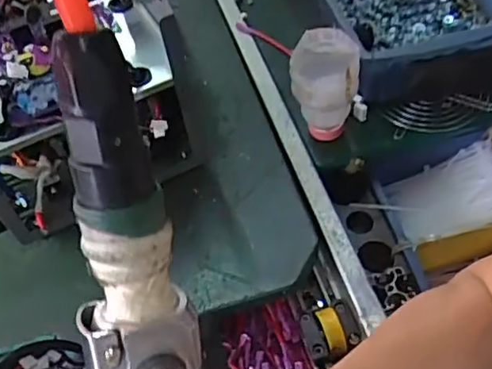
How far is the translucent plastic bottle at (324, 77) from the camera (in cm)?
61.1
